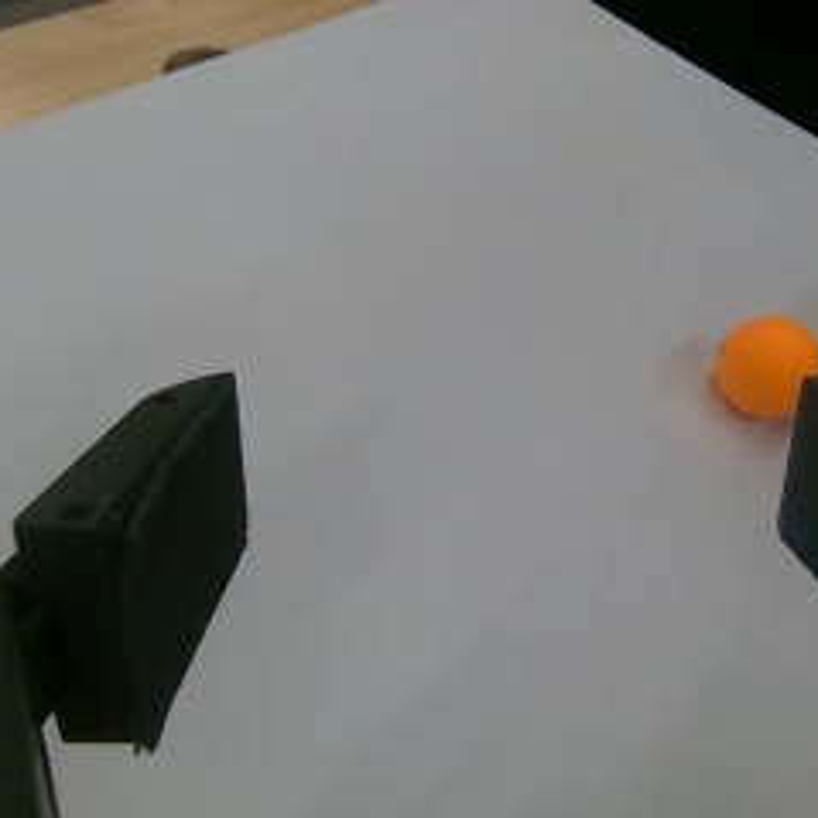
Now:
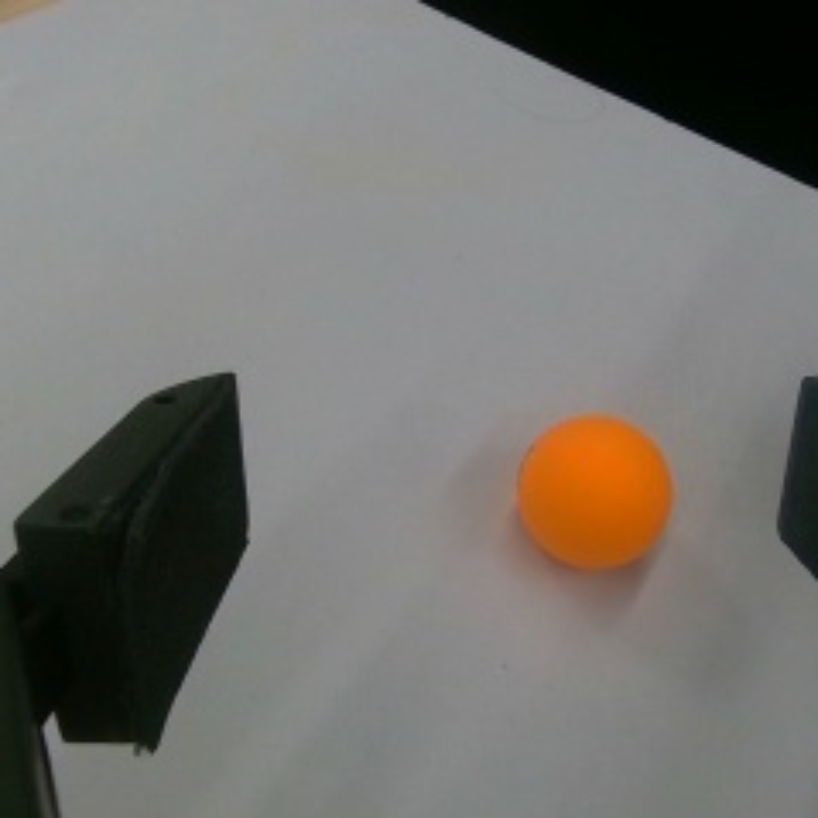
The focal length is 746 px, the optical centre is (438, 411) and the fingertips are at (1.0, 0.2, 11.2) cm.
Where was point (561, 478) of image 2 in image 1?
[750, 354]
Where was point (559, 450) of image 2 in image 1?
[748, 337]
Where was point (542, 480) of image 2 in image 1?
[736, 358]
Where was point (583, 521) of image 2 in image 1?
[765, 382]
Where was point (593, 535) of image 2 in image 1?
[770, 392]
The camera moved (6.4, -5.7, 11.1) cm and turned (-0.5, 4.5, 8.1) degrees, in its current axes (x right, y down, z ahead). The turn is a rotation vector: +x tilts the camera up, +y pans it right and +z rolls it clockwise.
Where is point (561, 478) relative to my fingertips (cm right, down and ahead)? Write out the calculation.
In image 1: (750, 354)
Lens distortion: small
Without the rotation = (750, 354) rotated by (0.5, -4.5, -8.1) degrees = (673, 311)
Parallax in y = 311 - 478 = -167 px
Pixels from centre = 311 - 411 = -100 px
Depth = (focal length * move down - pixels from centre * move ahead) / parallax = (746 * (-5.7) - (-100) * 11.1) / (-167) = (-4252.2 - (-1110)) / (-167) = -3142.2 / (-167) = 18.8 cm
Right of the camera = (x - centre x) * depth / focal length = (561 - 438) * 18.8 / 746 = 3.1 cm
Down from the camera = (y - centre y) * depth / focal length = (478 - 411) * 18.8 / 746 = 1.7 cm
From the fingertips = (right, down, depth) - fingertips = (3.1, 1.7, 18.8) - (1.0, 0.2, 11.2) = (2.1, 1.5, 7.6) cm
Would closing now pinch that exact spot? no
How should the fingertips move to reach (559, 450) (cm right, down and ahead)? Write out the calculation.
In image 1: (748, 337)
Lens distortion: small
Without the rotation = (748, 337) rotated by (0.5, -4.5, -8.1) degrees = (668, 295)
Parallax in y = 295 - 450 = -155 px
Pixels from centre = 295 - 411 = -116 px
Depth = (focal length * move down - pixels from centre * move ahead) / parallax = (746 * (-5.7) - (-116) * 11.1) / (-155) = (-4252.2 - (-1287.6)) / (-155) = -2964.6 / (-155) = 19.1 cm
Right of the camera = (x - centre x) * depth / focal length = (559 - 438) * 19.1 / 746 = 3.1 cm
Down from the camera = (y - centre y) * depth / focal length = (450 - 411) * 19.1 / 746 = 1.0 cm
From the fingertips = (right, down, depth) - fingertips = (3.1, 1.0, 19.1) - (1.0, 0.2, 11.2) = (2.1, 0.8, 7.9) cm
Would closing now pinch that exact spot? no
